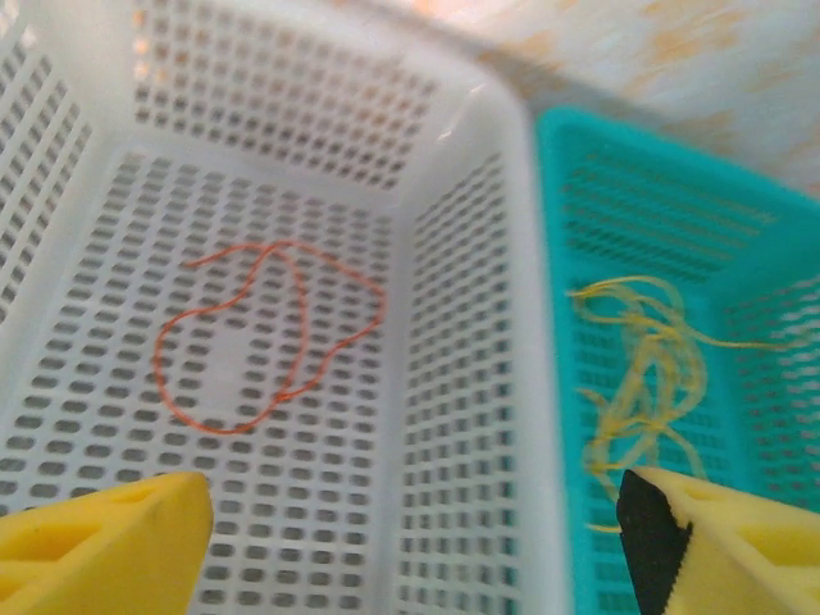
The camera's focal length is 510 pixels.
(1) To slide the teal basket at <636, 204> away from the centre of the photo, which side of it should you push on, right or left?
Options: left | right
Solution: left
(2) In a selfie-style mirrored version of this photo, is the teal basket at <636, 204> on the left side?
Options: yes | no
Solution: yes
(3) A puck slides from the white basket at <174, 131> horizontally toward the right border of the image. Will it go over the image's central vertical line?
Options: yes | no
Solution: yes
